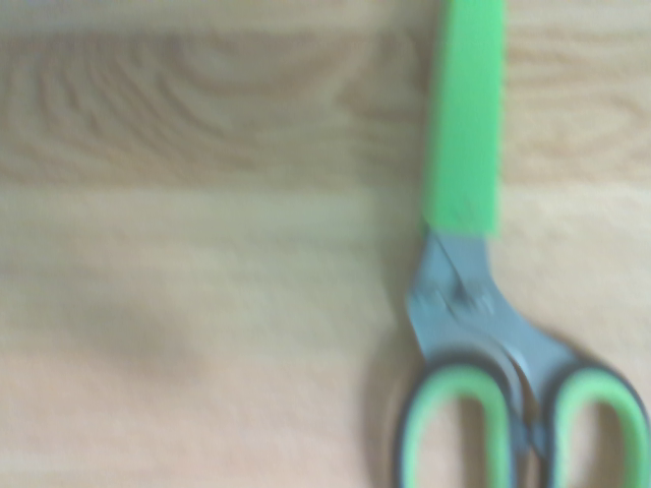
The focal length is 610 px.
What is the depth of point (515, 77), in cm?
19.6
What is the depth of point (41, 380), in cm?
19.1
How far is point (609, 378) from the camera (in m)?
0.183
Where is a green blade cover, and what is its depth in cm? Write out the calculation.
Pixel: (462, 153)
Edges: (429, 114), (499, 118)
Size in pixels = sqrt((499 - 429)^2 + (118 - 114)^2) = 70 px
Physical size: about 2.0 cm
Depth = focal length * physical size / size in pixels = 610 * 2.0 / 70 = 17.4 cm
